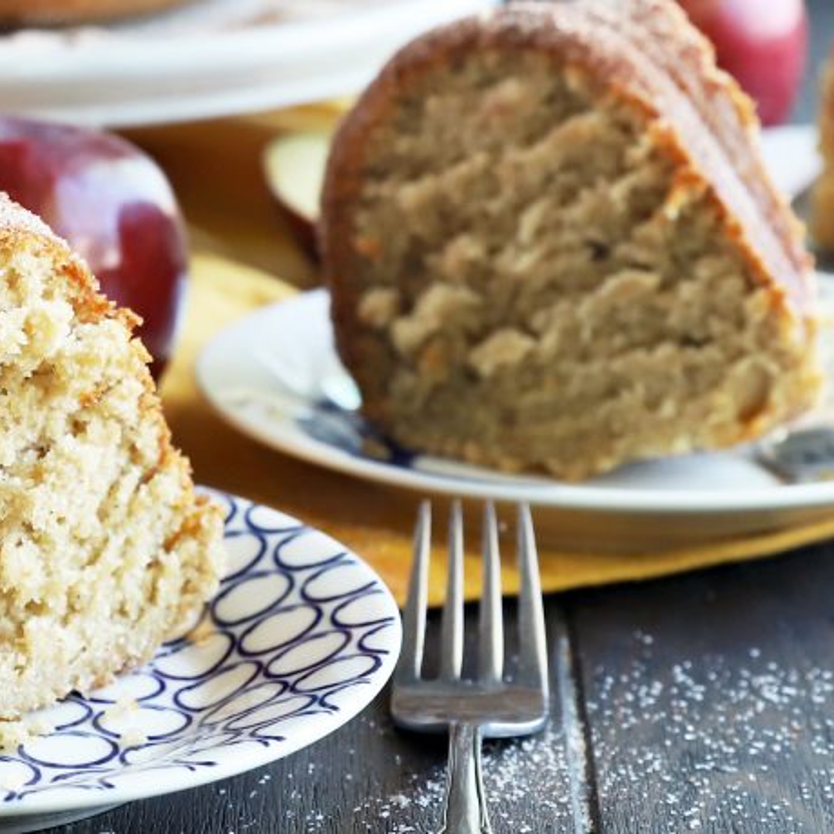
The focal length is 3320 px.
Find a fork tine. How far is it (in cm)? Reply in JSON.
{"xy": [530, 606], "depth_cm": 56.3}
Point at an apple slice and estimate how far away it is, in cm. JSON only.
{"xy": [300, 180], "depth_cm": 80.6}
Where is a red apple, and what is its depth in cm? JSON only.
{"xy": [77, 200], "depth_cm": 68.4}
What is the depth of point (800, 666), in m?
0.577
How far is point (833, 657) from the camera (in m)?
0.582
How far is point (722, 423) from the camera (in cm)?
62.9
